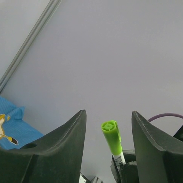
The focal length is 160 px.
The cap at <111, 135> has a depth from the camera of 131 millimetres.
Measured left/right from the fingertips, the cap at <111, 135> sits 2 millimetres right.
